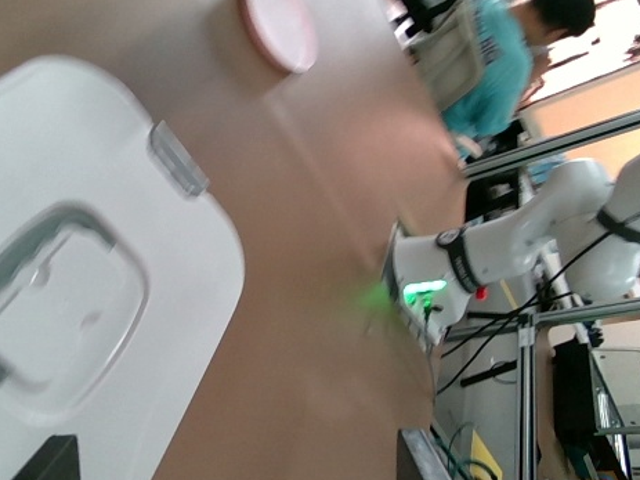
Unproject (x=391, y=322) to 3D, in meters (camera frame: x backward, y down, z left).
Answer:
(-1.021, 0.156, -0.133)

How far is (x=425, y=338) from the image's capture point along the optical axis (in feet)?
3.648

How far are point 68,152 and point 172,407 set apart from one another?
0.606ft

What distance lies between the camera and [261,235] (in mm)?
755

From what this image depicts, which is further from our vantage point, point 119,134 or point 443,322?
point 443,322

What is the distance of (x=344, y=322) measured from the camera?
2.895 feet

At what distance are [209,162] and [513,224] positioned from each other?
1.871 ft

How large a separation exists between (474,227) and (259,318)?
0.517m

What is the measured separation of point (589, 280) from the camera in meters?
0.890

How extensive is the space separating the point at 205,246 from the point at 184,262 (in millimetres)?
27

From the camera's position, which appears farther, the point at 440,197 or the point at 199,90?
the point at 440,197

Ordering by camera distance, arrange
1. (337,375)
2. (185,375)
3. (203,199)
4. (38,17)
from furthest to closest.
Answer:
(337,375) → (38,17) → (203,199) → (185,375)

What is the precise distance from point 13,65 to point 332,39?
0.771 metres

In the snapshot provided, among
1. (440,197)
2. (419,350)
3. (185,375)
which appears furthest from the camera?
(440,197)

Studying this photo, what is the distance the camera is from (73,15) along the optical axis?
569 mm

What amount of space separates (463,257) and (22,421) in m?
0.863

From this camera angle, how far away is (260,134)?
819mm

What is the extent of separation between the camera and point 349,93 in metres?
1.137

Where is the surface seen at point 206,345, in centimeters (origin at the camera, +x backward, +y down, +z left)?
(-39.9, 7.9, 8.6)

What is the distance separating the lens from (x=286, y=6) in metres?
0.974

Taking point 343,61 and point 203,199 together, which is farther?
point 343,61

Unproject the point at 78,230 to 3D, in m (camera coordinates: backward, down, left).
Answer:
(-0.335, -0.006, 0.157)

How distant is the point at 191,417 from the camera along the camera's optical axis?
0.566 meters
